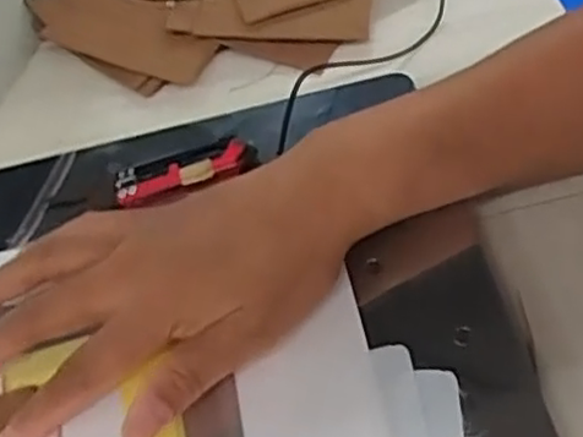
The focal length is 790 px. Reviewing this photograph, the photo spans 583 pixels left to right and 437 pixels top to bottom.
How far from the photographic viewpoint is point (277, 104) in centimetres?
44.7

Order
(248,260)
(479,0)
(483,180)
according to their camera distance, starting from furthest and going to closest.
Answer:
(479,0)
(483,180)
(248,260)

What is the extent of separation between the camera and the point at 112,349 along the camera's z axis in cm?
33.9

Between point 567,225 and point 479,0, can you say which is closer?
point 567,225

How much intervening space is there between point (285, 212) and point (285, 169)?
0.089 feet

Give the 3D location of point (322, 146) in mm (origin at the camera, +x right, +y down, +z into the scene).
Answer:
(15, -33, 359)

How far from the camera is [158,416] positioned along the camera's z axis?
1.058ft

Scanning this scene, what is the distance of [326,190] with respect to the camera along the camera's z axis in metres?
0.34

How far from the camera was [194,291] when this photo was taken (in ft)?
1.08

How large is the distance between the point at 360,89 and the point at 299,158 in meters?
0.11

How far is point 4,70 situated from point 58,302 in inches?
9.90

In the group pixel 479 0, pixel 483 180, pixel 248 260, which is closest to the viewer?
pixel 248 260

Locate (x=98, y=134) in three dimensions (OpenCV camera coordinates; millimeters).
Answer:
(-112, -51, 486)

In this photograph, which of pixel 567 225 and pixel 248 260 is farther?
pixel 567 225

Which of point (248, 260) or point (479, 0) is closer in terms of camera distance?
point (248, 260)

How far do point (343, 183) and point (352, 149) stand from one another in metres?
0.02

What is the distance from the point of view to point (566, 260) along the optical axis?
14.76 inches

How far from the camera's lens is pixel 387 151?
34.6 cm

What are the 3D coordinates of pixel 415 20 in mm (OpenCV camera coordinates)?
(81, -130, 503)

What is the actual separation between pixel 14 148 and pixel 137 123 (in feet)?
0.25

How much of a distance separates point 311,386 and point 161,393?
0.197 feet

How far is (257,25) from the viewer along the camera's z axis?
50.4 cm

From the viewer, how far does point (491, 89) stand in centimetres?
36.5
